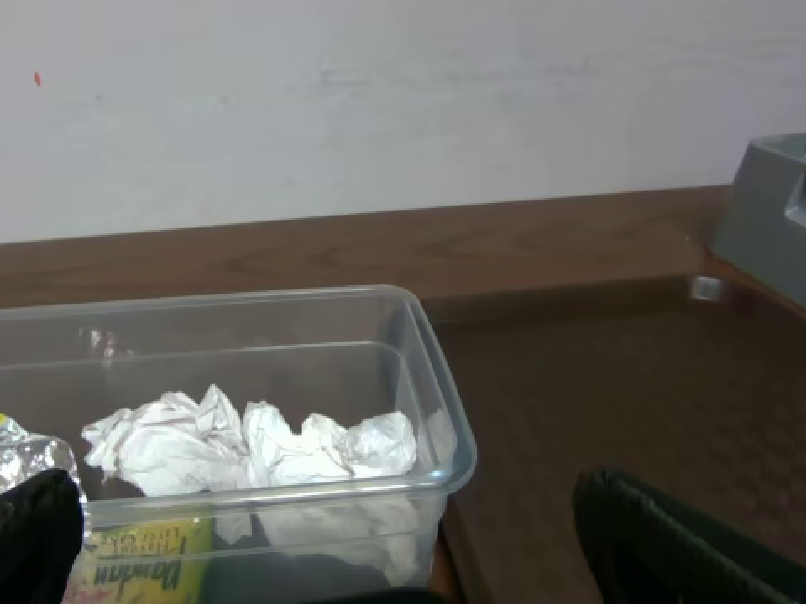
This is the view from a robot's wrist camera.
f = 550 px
Operator: How far am I from the foil wrapper, measured at the fingertips? Reply in plain English.
Robot: The foil wrapper is located 243 millimetres from the end effector's fingertips.
